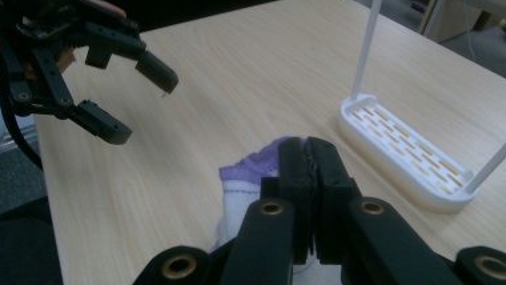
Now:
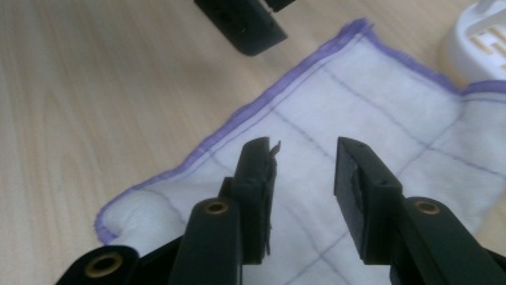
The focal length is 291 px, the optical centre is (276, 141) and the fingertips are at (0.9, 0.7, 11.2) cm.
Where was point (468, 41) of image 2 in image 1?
[349, 116]
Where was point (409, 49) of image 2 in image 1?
[322, 121]
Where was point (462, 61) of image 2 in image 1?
[348, 127]
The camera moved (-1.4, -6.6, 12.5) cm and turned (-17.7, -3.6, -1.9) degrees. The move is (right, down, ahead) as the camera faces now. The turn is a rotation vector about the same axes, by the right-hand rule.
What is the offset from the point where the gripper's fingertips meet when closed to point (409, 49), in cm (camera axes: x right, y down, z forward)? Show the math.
Same point in image 1: (322, 121)
Lens distortion: small
Without the rotation = (322, 121) rotated by (17.7, 3.6, 1.9) degrees = (347, 27)
Parallax in x = 347 - 409 = -62 px
Pixels from centre = 347 - 276 = 71 px
Depth = (focal length × move right - pixels from centre × move ahead) / parallax = (291 × (-1.4) - 71 × 12.5) / (-62) = (-407.4 - 887.5) / (-62) = -1294.9 / (-62) = 20.9 cm
Right of the camera = (x - centre x) × depth / focal length = (409 - 276) × 20.9 / 291 = 9.6 cm
Down from the camera = (y - centre y) × depth / focal length = (49 - 141) × 20.9 / 291 = -6.6 cm
Offset = (right, down, depth) - fingertips = (9.6, -6.6, 20.9) - (0.9, 0.7, 11.2) = (8.7, -7.3, 9.7) cm
Between the fingers? no
